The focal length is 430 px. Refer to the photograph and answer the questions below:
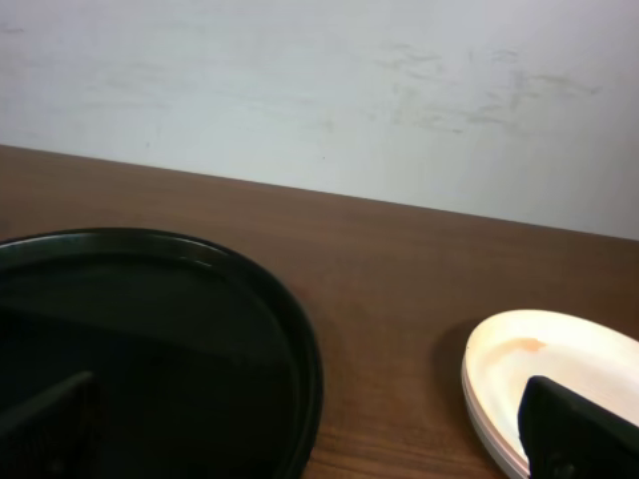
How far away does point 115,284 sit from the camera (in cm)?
39.4

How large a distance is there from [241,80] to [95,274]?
327mm

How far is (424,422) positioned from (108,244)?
342 millimetres

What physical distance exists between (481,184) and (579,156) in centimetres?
12.7

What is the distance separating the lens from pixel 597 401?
1.063ft

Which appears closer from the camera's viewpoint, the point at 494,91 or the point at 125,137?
the point at 494,91

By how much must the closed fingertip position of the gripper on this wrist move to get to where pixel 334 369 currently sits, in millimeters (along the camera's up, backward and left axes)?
(-65, -238, -14)

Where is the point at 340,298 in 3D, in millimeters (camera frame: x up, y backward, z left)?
(-57, -414, -19)

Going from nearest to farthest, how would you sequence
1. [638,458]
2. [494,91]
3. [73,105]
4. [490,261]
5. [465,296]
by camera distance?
1. [638,458]
2. [465,296]
3. [490,261]
4. [494,91]
5. [73,105]

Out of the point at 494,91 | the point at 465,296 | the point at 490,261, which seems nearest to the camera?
the point at 465,296

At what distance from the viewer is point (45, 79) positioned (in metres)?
0.62

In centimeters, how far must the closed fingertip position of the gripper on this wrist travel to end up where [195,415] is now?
21.9

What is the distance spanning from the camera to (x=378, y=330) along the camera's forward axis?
37.8 centimetres

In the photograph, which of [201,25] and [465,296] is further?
[201,25]

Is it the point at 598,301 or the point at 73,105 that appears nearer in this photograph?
the point at 598,301

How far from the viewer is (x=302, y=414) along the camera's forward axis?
0.28 meters

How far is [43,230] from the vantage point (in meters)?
0.46

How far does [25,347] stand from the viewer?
317mm

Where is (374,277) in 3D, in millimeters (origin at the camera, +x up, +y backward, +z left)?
(-40, -454, -57)

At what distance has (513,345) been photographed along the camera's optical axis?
0.35m

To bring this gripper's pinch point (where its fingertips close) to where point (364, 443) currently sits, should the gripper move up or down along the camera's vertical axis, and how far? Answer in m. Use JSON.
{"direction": "down", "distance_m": 0.097}

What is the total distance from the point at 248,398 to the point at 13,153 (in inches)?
23.64

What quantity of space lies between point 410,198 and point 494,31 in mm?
236

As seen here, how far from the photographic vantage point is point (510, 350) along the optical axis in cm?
34.8

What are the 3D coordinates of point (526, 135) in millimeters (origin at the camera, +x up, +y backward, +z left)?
(138, -572, -273)

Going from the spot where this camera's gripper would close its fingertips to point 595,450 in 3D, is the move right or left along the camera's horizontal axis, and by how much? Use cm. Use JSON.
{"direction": "right", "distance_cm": 4.8}

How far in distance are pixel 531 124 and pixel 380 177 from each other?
0.682 feet
